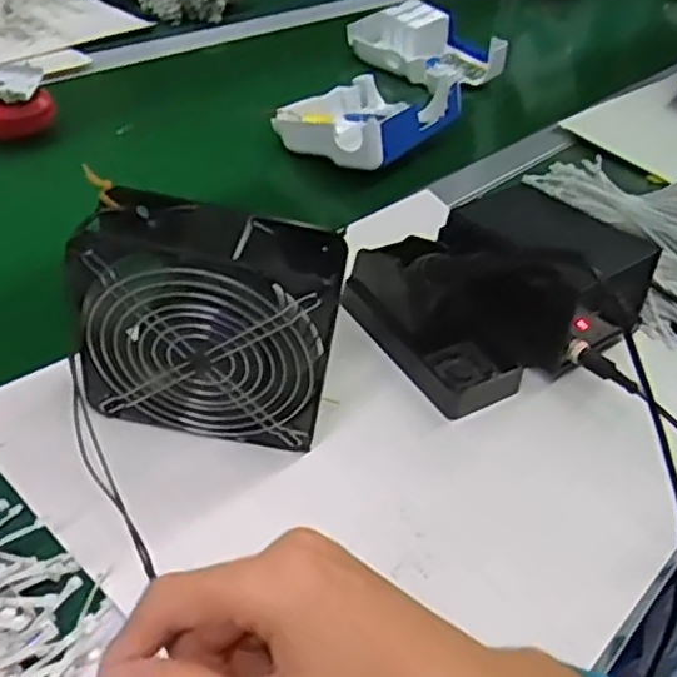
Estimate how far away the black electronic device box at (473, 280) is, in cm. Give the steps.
Opposite edges: (386, 354), (647, 241)
Real size ≈ 23.5 cm
Size in the image = √((647 - 386)² + (354 - 241)²) = 284 px
Focal length ≈ 760 px
Distance = focal length · real size / size in the image = 760 · 23.5 / 284 = 62.9 cm
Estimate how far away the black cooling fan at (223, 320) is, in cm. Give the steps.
Opposite edges: (65, 280), (334, 332)
Real size ≈ 17.3 cm
Size in the image = √((334 - 65)² + (332 - 280)²) = 274 px
Distance = focal length · real size / size in the image = 760 · 17.3 / 274 = 48.0 cm
